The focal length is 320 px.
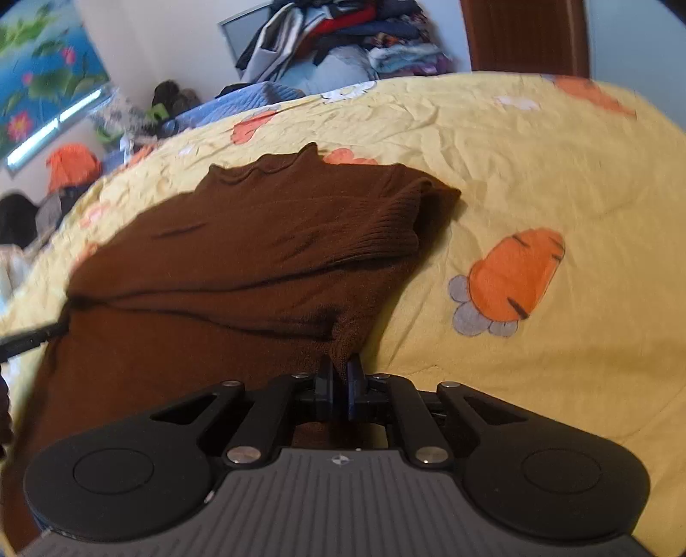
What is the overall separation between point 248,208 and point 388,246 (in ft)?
0.533

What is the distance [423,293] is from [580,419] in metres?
0.110

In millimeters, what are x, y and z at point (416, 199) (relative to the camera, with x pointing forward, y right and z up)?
(186, 47, 53)

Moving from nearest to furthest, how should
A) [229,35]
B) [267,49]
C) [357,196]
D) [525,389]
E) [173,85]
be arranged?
[525,389] → [357,196] → [267,49] → [229,35] → [173,85]

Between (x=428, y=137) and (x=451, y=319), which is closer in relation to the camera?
(x=451, y=319)

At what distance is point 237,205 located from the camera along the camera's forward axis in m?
0.303

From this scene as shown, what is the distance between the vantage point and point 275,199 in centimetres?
28.5

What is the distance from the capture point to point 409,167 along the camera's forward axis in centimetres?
25.2

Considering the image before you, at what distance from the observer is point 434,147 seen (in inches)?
11.03

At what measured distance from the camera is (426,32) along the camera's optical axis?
141.4cm

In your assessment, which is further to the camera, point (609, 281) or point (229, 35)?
point (229, 35)

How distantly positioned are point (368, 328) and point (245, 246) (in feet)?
0.413

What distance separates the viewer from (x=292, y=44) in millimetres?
1358

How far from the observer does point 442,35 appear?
1.588 metres

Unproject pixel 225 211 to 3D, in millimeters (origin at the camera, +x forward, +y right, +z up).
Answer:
(305, -116, 77)

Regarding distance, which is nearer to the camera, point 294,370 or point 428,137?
point 294,370

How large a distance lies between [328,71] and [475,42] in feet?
3.529

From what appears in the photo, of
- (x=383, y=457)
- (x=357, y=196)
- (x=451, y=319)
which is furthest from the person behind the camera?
(x=357, y=196)

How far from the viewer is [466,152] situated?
0.852ft

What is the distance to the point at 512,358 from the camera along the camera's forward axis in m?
0.134

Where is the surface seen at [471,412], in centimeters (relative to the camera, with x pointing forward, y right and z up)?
(7.1, 3.3, -3.2)

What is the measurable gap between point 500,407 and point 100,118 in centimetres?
278.5

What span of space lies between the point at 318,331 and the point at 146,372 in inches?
5.34
